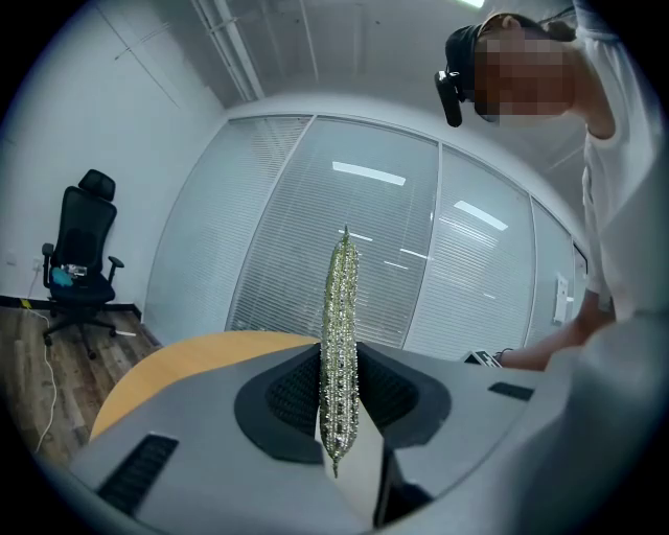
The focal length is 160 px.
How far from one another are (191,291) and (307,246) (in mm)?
977

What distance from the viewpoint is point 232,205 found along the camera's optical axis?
1016 mm

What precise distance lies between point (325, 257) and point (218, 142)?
171.0 cm

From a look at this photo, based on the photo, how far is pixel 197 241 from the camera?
1.00m

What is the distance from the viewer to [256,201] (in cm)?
100.4

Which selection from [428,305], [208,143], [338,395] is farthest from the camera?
[208,143]

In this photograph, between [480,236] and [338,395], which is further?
[480,236]

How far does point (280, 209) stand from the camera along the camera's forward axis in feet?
3.24

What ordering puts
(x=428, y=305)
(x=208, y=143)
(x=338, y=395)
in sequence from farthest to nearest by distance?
(x=208, y=143)
(x=428, y=305)
(x=338, y=395)

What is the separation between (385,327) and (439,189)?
1.01 m

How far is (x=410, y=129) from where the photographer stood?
1024 mm

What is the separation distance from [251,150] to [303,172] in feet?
2.00

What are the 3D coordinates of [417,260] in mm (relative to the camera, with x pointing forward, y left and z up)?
(891, -491, 22)

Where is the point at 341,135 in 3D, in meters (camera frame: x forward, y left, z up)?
(1.068, -0.040, 1.050)

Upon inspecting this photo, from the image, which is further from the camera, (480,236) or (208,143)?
(208,143)

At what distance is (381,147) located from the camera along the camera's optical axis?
3.383ft

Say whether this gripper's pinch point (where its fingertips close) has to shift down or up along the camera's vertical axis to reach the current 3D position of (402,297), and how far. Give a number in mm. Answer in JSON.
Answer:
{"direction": "down", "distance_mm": 139}

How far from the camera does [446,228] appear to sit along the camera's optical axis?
0.91m

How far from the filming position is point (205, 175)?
1.10m

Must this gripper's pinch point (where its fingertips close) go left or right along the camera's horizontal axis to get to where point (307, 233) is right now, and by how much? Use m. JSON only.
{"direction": "left", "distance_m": 0.184}

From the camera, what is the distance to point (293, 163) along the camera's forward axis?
1.04 meters

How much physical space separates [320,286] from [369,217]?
1.703ft

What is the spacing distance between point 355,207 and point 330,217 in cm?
17.4

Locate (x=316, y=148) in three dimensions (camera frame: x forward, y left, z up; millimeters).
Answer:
(1054, 156, 896)

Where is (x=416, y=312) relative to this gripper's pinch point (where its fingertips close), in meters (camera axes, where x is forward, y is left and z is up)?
(0.730, -0.460, -0.231)

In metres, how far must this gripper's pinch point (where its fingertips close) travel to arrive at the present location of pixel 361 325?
0.81

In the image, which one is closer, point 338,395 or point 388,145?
point 338,395
